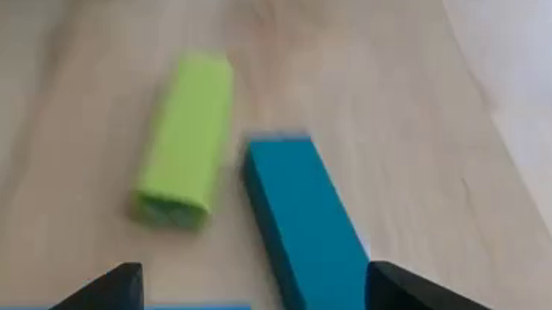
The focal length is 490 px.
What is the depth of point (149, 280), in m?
0.143
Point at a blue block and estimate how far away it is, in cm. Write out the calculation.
Pixel: (314, 247)
Edges: (267, 253), (351, 226)
Apparent size = √((351 - 267)² + (253 - 226)²) = 88 px
Real size ≈ 2.7 cm
Distance = focal length · real size / apparent size = 490 · 2.7 / 88 = 15.0 cm
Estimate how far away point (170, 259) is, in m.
0.148
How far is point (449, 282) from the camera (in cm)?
15.5
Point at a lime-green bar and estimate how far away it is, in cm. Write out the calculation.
Pixel: (180, 166)
Edges: (153, 133), (221, 147)
Apparent size = √((221 - 153)² + (147 - 133)²) = 69 px
Real size ≈ 2.3 cm
Distance = focal length · real size / apparent size = 490 · 2.3 / 69 = 16.3 cm
